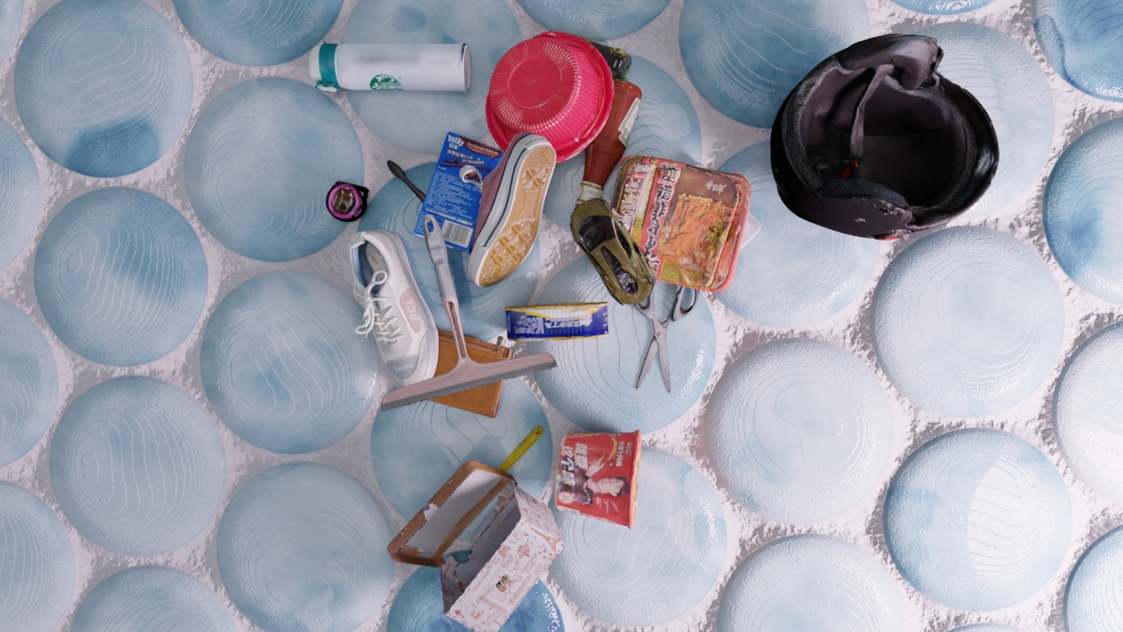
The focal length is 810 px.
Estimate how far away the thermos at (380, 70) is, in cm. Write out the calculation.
Opposite edges: (308, 67), (470, 68)
Real span across the line of sight ~ 23.0 cm
Apparent span = sqrt((470 - 308)**2 + (68 - 67)**2) = 162 px
Depth = focal length * real span / apparent span = 810 * 23.0 / 162 = 115.0 cm
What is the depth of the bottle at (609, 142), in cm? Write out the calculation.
Opposite edges: (629, 82), (576, 205)
Real span across the line of sight ~ 19.0 cm
Apparent span = sqrt((629 - 576)**2 + (205 - 82)**2) = 134 px
Depth = focal length * real span / apparent span = 810 * 19.0 / 134 = 114.9 cm
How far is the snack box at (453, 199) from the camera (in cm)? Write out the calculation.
Opposite edges: (480, 142), (446, 245)
Real span across the line of sight ~ 15.6 cm
Apparent span = sqrt((480 - 446)**2 + (245 - 142)**2) = 108 px
Depth = focal length * real span / apparent span = 810 * 15.6 / 108 = 117.0 cm
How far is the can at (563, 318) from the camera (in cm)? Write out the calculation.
Opposite edges: (506, 323), (607, 320)
Real span across the line of sight ~ 14.5 cm
Apparent span = sqrt((607 - 506)**2 + (323 - 320)**2) = 101 px
Depth = focal length * real span / apparent span = 810 * 14.5 / 101 = 116.3 cm
